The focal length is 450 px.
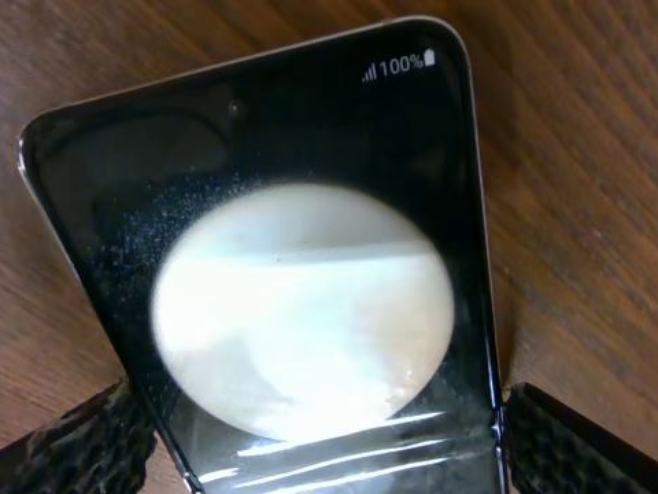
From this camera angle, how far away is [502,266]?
93mm

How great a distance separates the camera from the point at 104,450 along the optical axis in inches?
3.04

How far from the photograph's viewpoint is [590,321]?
0.099 metres

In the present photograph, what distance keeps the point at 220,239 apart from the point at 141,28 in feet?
0.121

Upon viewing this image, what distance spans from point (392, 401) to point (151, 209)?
0.056 metres

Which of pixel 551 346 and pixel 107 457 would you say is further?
pixel 551 346

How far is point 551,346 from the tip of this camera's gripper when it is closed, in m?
0.052

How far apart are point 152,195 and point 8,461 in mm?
43

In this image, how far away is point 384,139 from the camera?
0.071 m

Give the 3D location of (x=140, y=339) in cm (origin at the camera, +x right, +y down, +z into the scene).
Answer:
(-3.4, 1.7, 8.1)

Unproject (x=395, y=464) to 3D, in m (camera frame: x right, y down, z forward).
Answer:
(0.014, 0.046, 0.092)

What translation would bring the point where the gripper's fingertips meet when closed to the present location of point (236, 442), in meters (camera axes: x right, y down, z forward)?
(-0.019, 0.005, -0.006)

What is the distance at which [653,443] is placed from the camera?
114mm

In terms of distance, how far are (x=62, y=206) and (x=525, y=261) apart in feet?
0.289

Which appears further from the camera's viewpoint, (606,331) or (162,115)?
(606,331)

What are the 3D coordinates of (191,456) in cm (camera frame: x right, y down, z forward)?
(-2.8, 4.3, 9.0)

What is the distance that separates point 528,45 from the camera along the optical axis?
0.253 ft

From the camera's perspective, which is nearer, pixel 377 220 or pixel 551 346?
pixel 377 220

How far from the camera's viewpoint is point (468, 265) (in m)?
0.079

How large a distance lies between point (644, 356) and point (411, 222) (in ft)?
0.242

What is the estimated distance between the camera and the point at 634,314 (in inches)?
3.90

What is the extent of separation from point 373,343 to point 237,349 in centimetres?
2.5

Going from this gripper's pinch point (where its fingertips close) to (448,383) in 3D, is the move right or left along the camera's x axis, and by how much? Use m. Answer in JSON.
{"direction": "right", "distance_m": 0.023}

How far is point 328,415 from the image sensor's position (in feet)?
0.282
